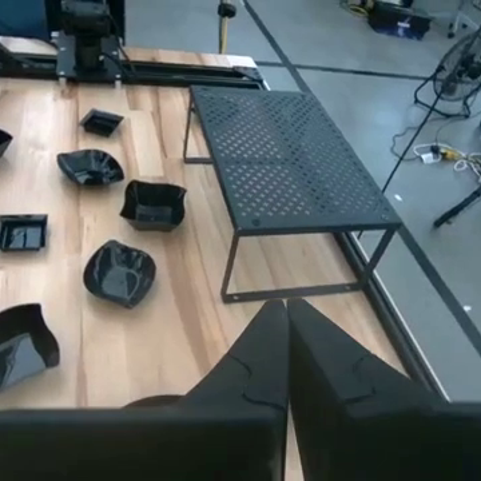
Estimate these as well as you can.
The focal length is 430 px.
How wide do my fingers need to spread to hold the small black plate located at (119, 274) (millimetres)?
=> 83mm
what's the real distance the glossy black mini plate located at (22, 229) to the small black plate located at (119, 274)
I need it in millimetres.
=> 161mm
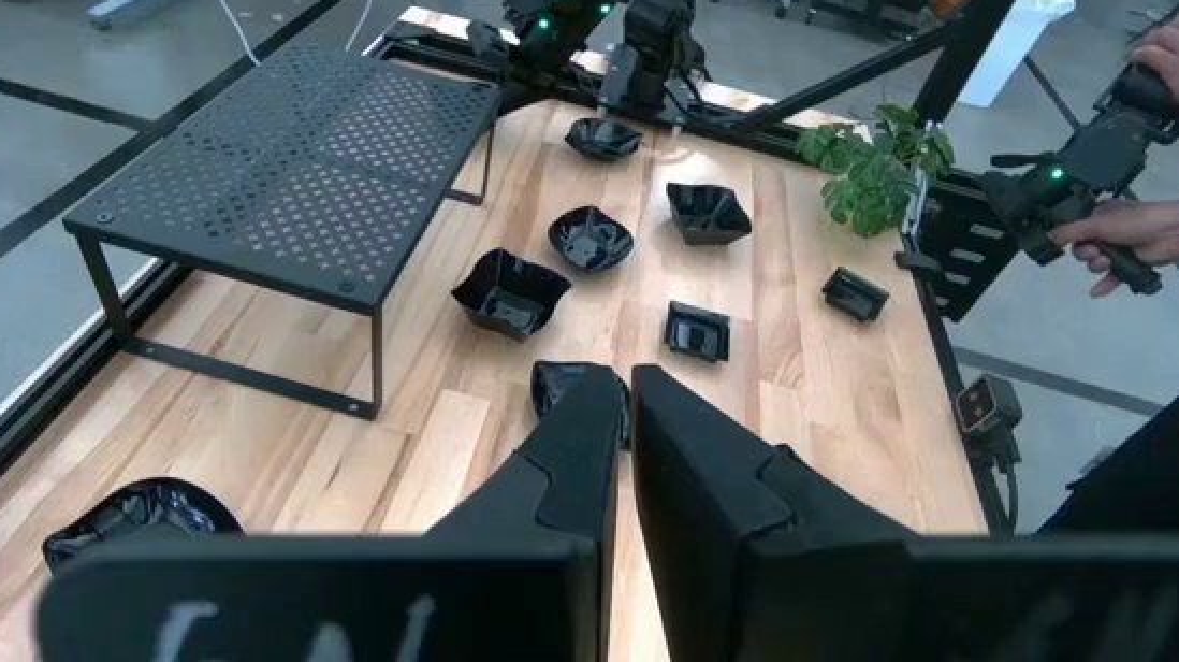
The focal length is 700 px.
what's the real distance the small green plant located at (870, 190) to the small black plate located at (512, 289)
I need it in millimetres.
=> 446mm
